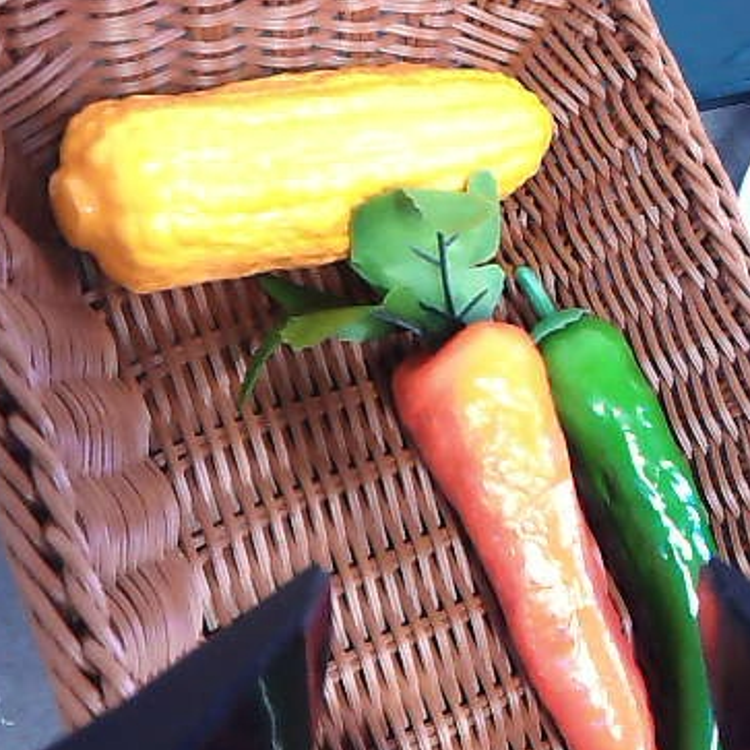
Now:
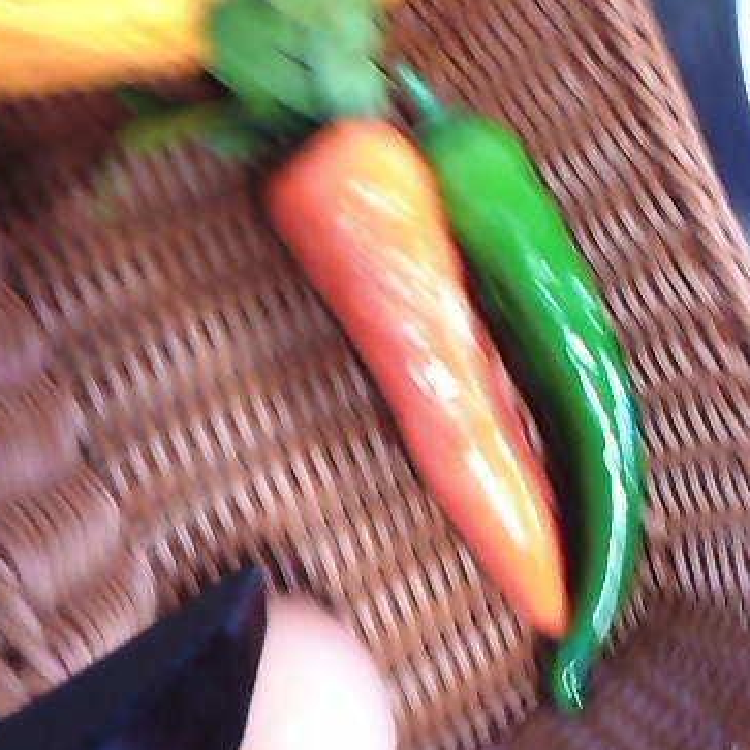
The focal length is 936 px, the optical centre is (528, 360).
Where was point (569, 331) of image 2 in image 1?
[670, 525]
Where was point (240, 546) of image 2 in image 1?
[344, 734]
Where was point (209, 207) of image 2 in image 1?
[342, 393]
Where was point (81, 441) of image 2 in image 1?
[204, 616]
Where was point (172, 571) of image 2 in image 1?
out of view
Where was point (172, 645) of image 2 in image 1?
on the gripper
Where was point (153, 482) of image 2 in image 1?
hidden
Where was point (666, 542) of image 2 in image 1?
out of view
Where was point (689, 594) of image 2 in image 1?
out of view
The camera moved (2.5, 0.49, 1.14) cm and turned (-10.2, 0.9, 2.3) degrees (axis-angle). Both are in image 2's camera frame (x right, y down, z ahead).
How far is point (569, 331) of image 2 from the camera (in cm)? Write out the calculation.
In image 1: (670, 525)
Lens distortion: small
With the camera's turn undone = (670, 525) rotated by (10.2, -0.9, -2.3) degrees = (656, 351)
Parallax in x = 656 - 569 = 87 px
Pixels from centre = 656 - 528 = 128 px
Depth = (focal length * move right - pixels from centre * move ahead) / parallax = (936 * 2.5 - 128 * 1.14) / 87 = (2340 - 145.92) / 87 = 2194.08 / 87 = 25.2 cm
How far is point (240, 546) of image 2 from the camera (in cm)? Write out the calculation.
In image 1: (344, 734)
Lens distortion: small
With the camera's turn undone = (344, 734) rotated by (10.2, -0.9, -2.3) degrees = (350, 559)
Parallax in x = 350 - 240 = 110 px
Pixels from centre = 350 - 528 = -178 px
Depth = (focal length * move right - pixels from centre * move ahead) / parallax = (936 * 2.5 - (-178) * 1.14) / 110 = (2340 - (-202.92)) / 110 = 2542.92 / 110 = 23.1 cm
